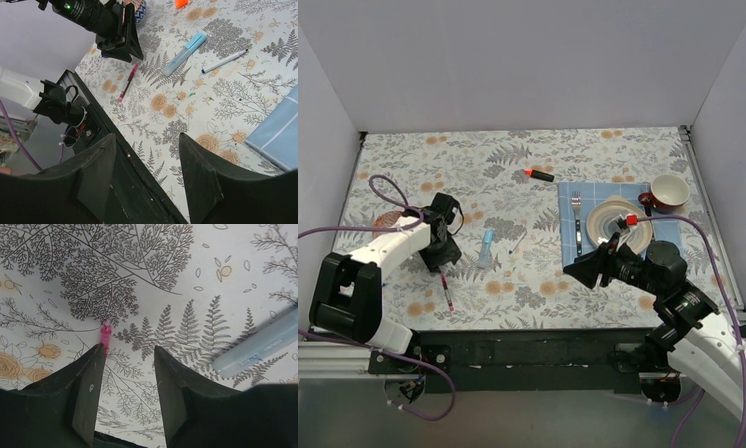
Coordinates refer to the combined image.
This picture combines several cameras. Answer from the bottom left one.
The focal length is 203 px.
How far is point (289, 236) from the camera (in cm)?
12.8
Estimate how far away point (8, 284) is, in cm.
15.0
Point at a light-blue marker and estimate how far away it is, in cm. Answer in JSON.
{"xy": [258, 350], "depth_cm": 16.4}
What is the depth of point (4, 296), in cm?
15.6
